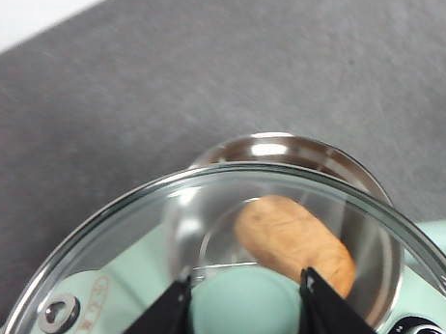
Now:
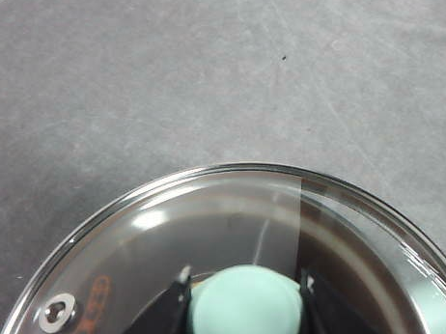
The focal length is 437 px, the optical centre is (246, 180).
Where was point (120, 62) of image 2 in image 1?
[225, 44]
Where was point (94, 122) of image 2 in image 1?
[200, 85]
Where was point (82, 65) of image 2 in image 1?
[197, 41]
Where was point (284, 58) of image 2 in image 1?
[351, 63]
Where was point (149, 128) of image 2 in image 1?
[239, 97]
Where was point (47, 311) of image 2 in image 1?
moved
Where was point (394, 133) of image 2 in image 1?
[424, 136]
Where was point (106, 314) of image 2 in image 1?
moved
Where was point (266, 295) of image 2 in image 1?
moved
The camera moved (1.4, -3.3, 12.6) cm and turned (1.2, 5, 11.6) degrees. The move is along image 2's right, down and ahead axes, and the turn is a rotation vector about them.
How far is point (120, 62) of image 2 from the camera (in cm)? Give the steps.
Match in image 1: (225, 44)
Lens distortion: small
With the camera's turn undone = (225, 44) rotated by (-1.2, -5, -11.6) degrees = (161, 63)
Shift in x = 161 − 120 = 41 px
Pixels from centre = 161 − 246 = -85 px
Depth = (focal length × move right − pixels from centre × move ahead) ÷ shift = (437 × 1.4 − (-85) × 12.6) ÷ 41 = (611.8 − (-1071)) ÷ 41 = 1682.8 ÷ 41 = 41.0 cm
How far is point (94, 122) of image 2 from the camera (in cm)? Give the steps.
Match in image 1: (200, 85)
Lens distortion: small
With the camera's turn undone = (200, 85) rotated by (-1.2, -5, -11.6) degrees = (144, 108)
Shift in x = 144 − 94 = 50 px
Pixels from centre = 144 − 246 = -102 px
Depth = (focal length × move right − pixels from centre × move ahead) ÷ shift = (437 × 1.4 − (-102) × 12.6) ÷ 50 = (611.8 − (-1285.2)) ÷ 50 = 1897 ÷ 50 = 37.9 cm
